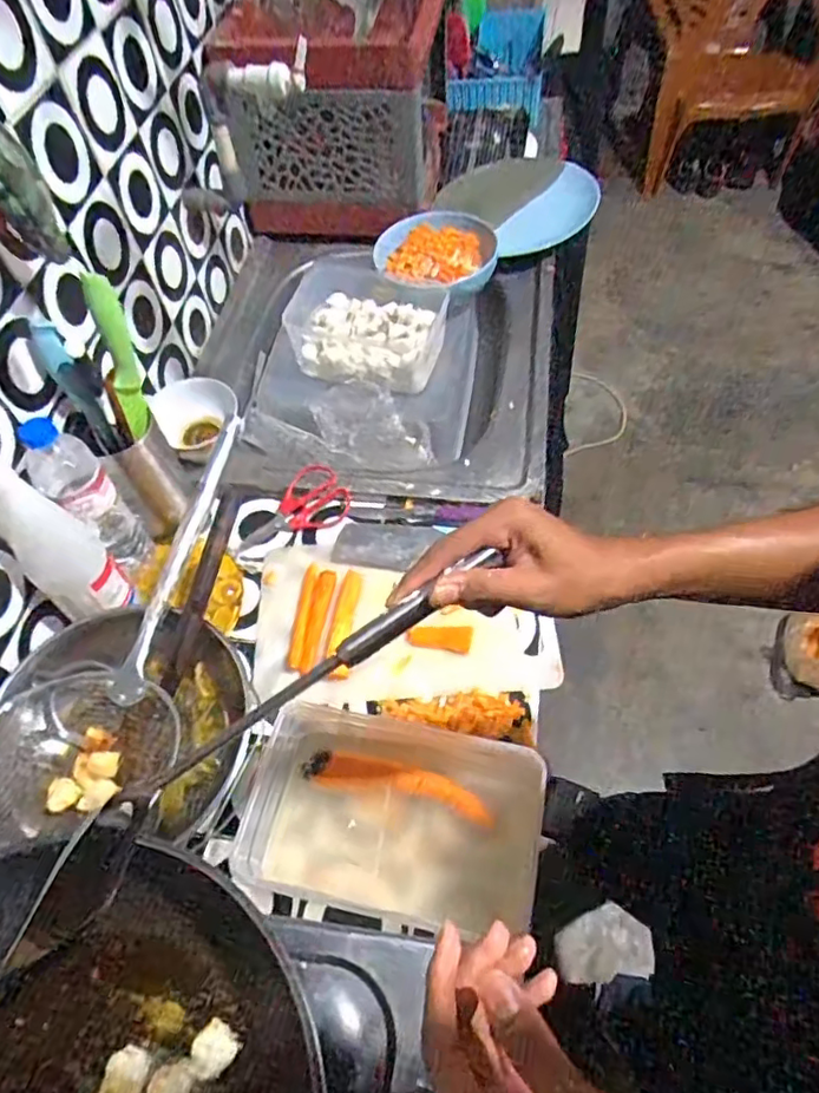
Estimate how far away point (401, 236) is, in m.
0.950
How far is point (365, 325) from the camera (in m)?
0.861
